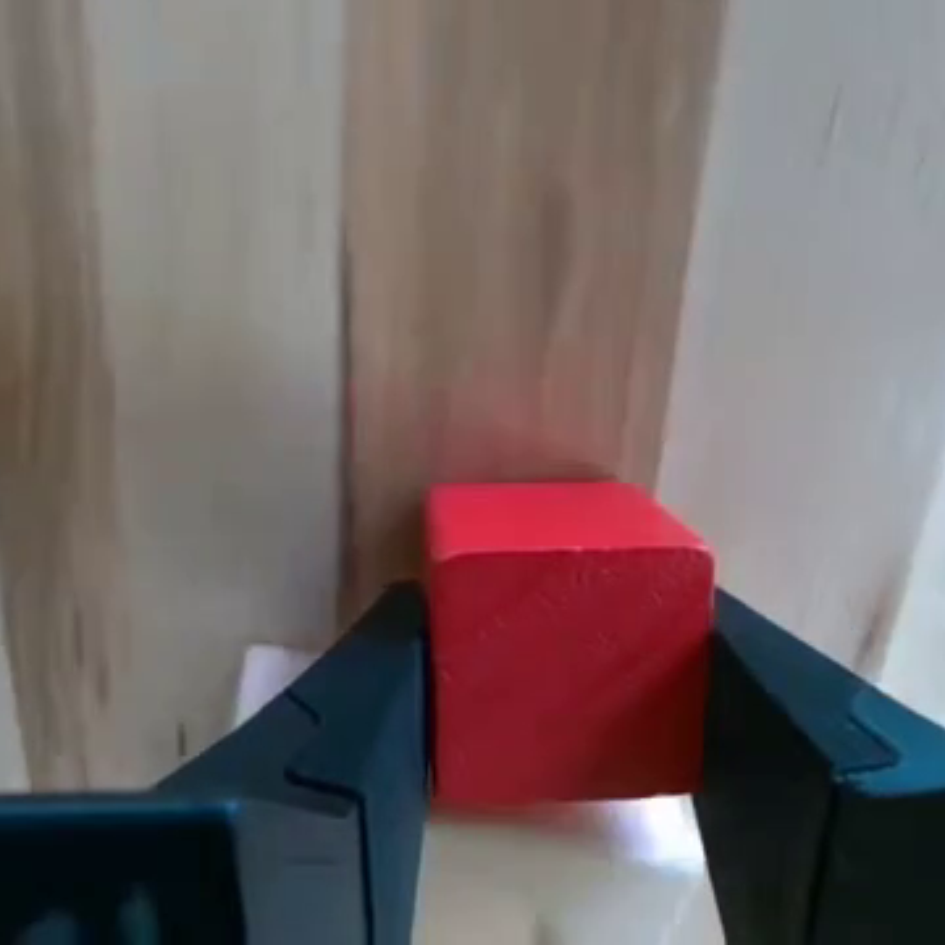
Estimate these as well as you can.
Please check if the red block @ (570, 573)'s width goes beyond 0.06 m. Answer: Nope.
